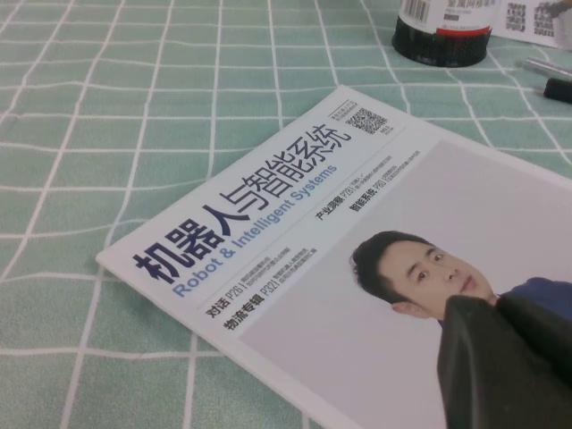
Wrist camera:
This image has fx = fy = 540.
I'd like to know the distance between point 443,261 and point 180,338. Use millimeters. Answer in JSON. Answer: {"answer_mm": 136}
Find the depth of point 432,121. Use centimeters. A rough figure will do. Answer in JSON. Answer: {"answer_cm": 40}
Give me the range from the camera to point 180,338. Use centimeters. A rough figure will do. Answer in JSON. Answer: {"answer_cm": 24}
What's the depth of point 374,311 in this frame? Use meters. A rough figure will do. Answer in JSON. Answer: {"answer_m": 0.25}
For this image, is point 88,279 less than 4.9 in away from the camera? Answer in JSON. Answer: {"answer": false}
